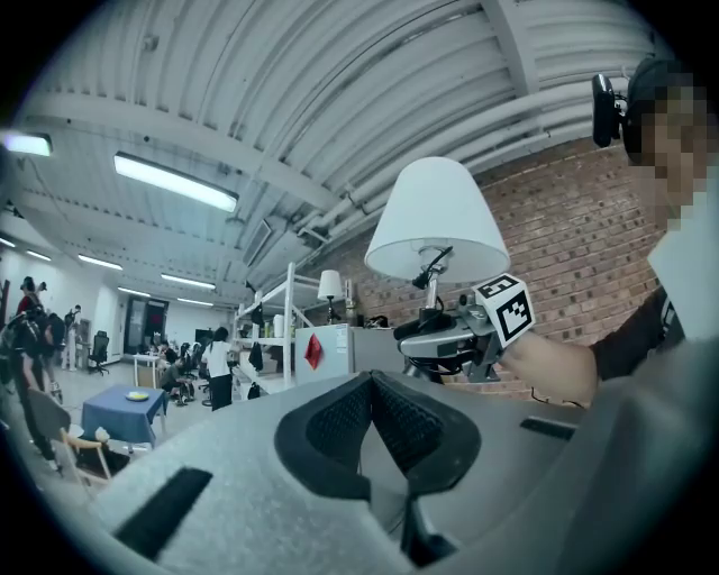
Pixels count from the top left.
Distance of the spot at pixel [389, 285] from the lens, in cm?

Maybe 138.7 cm.

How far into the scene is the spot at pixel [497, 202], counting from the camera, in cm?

The spot at pixel [497, 202] sits about 90.0 cm away.

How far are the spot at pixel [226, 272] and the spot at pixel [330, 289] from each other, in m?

I'd say 3.689 m.

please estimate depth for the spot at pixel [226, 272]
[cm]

Close to 321.3 cm.

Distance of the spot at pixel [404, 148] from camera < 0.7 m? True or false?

False.

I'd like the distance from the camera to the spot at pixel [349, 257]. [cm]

Roughly 179.3 cm.

